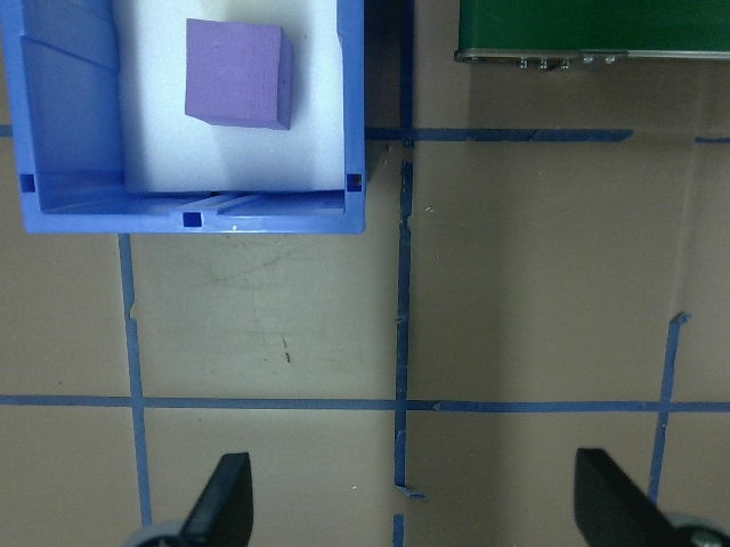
Which way across the photo must the blue bin near (62, 50) be dragged so that it reaches the purple block near (240, 62)? Answer right or left.
Right
In terms of width, is the purple block near (240, 62) larger than 39mm? Reply YES or NO.
YES
